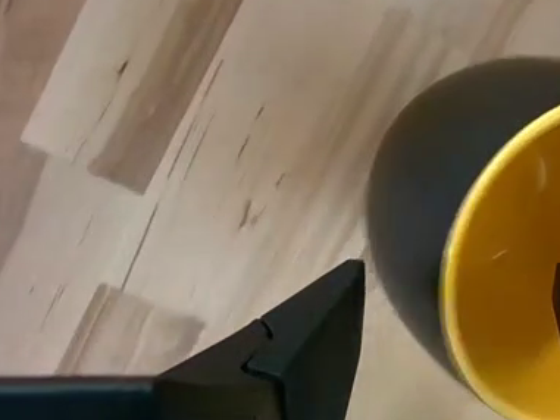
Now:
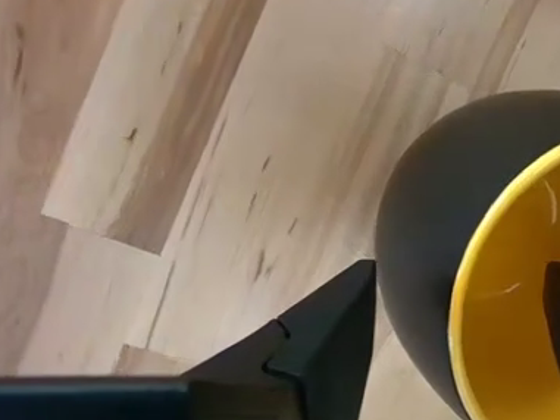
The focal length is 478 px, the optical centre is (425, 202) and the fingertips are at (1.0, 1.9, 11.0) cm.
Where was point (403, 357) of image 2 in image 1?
[388, 311]
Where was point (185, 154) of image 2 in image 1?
[178, 92]
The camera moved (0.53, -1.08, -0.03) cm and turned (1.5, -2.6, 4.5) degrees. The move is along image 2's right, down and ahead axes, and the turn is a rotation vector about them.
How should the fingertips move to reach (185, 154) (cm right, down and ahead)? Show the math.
In image 1: (178, 92)
Lens distortion: small
Corrected for the turn = (178, 92) rotated by (-1.5, 2.6, -4.5) degrees = (199, 126)
Disparity in y = 126 - 154 = -28 px
Pixels from centre = 126 - 202 = -76 px
Depth = (focal length · move down - pixels from centre · move ahead) / disparity = (478 · (-1.08) - (-76) · (-0.03)) / (-28) = (-516.24 - 2.28) / (-28) = -518.52 / (-28) = 18.5 cm
Right of the camera = (x - centre x) · depth / focal length = (185 - 425) · 18.5 / 478 = -9.3 cm
Down from the camera = (y - centre y) · depth / focal length = (154 - 202) · 18.5 / 478 = -1.9 cm
Offset = (right, down, depth) - fingertips = (-9.3, -1.9, 18.5) - (1.0, 1.9, 11.0) = (-10.3, -3.8, 7.5) cm
Between the fingers? no
